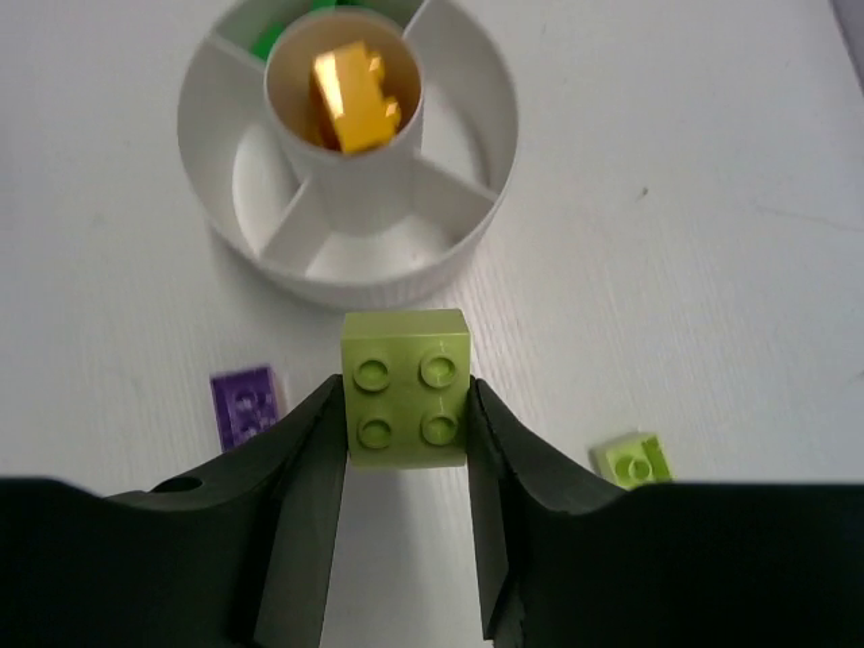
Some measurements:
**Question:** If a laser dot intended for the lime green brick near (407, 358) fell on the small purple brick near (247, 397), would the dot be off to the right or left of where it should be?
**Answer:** left

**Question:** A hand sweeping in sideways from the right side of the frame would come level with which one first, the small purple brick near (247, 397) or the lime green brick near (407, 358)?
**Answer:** the lime green brick

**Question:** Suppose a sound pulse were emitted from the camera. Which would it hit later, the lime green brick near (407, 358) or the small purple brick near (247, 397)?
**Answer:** the small purple brick

